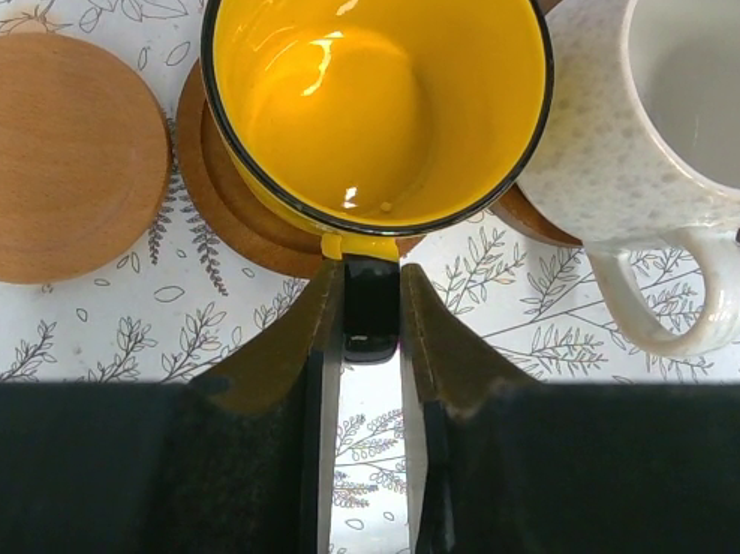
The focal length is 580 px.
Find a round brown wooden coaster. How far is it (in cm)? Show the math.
Position in the image: (38, 141)
Edges: (35, 33), (35, 282)
Span in the image = 282 - 33 = 249 px
Actual span ≈ 8.9 cm
Distance from the camera = focal length * actual span / span in the image = 580 * 8.9 / 249 = 20.7 cm
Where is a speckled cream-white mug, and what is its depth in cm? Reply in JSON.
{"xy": [703, 101], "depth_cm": 21.2}
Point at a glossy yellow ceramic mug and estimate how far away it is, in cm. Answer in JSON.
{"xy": [376, 51], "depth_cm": 19.7}
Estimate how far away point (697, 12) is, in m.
0.193
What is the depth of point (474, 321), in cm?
23.6
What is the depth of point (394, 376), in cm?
22.7
